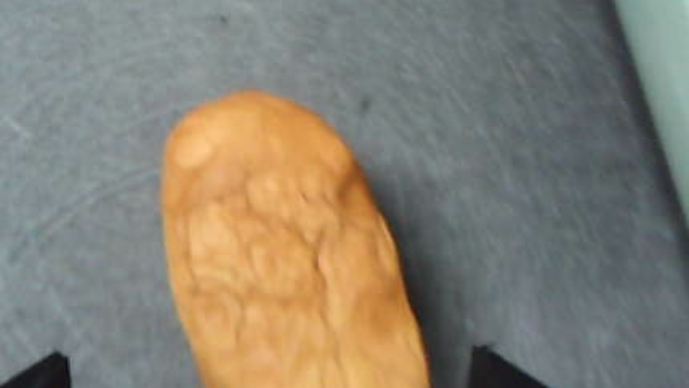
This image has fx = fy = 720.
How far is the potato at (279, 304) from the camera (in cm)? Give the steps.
Real span ≈ 4.9 cm
Edge pixels: (186, 336), (401, 264)
Span in pixels = sqrt((401 - 186)^2 + (336 - 264)^2) = 227 px
Distance from the camera = focal length * real span / span in pixels = 720 * 4.9 / 227 = 15.5 cm
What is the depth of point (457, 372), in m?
0.190
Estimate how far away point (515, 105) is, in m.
0.210
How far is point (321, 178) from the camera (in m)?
0.157
